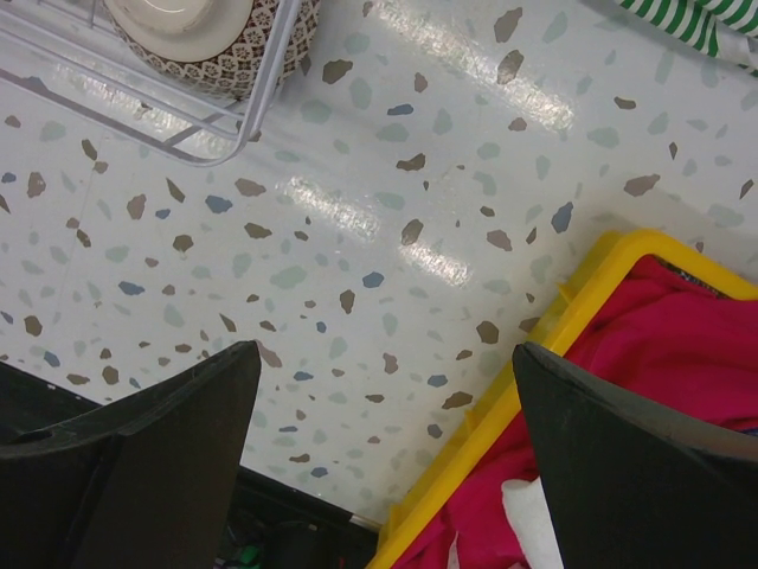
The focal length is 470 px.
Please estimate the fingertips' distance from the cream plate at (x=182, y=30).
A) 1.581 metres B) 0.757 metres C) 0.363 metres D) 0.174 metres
D
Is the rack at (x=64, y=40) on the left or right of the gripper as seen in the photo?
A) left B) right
A
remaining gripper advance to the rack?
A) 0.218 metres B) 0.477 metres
A
